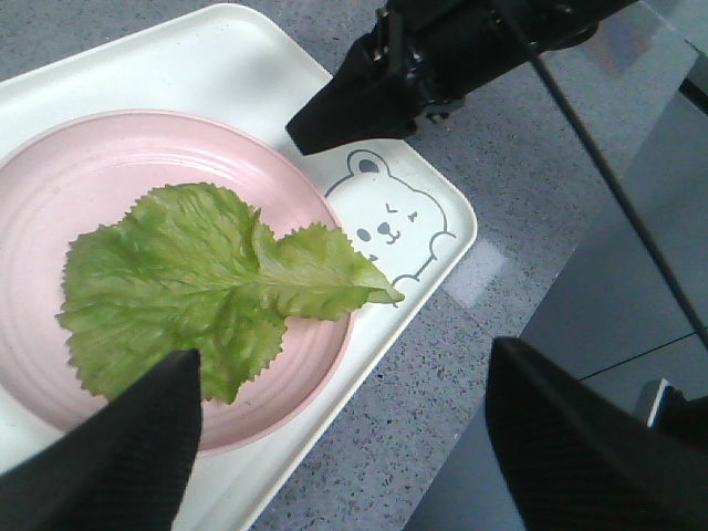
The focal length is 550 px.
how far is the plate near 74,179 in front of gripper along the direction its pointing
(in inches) 8.1 in.
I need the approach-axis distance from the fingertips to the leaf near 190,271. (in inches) 6.3 in.
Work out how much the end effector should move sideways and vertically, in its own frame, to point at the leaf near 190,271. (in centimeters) 7.6 cm left, 4.8 cm down.
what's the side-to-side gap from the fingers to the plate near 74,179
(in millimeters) 147 mm left.
